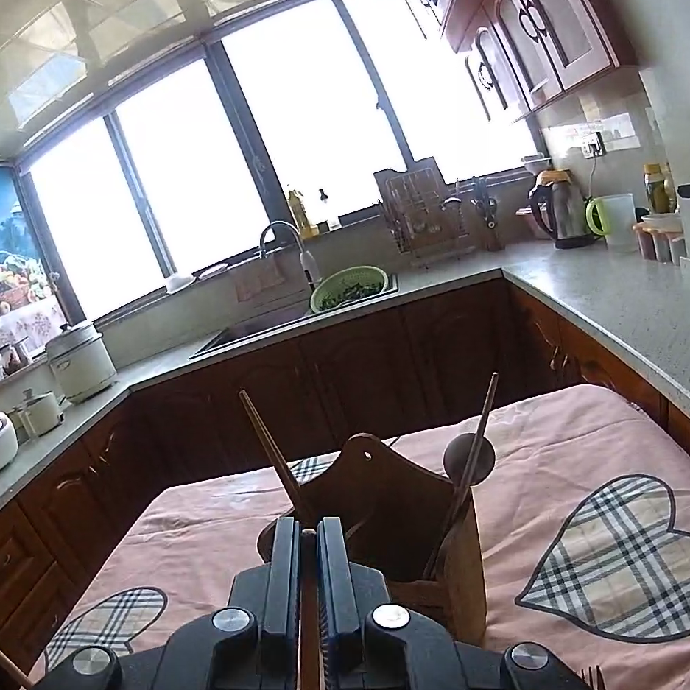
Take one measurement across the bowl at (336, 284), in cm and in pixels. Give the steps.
True size ≈ 28.8 cm
Edges: (311, 298), (386, 274)
Apparent size = √((386 - 311)² + (298 - 274)²) = 79 px
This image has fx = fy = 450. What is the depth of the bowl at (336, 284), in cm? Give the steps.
Depth = focal length × true size / apparent size = 450 × 28.8 / 79 = 164.1 cm
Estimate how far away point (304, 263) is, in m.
1.717
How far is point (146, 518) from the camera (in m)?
0.655
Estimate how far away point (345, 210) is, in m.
1.787
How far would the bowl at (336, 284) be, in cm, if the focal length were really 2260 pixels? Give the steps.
Depth = focal length × true size / apparent size = 2260 × 28.8 / 79 = 823.9 cm
